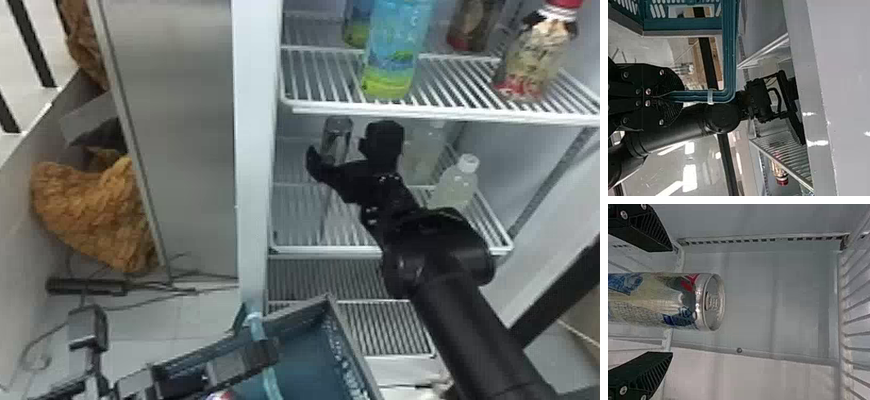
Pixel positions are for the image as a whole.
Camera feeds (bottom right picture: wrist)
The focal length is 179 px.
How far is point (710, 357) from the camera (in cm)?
29.4
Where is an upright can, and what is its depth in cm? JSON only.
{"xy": [659, 299], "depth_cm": 14.6}
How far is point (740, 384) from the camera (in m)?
0.274
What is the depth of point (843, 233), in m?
0.253
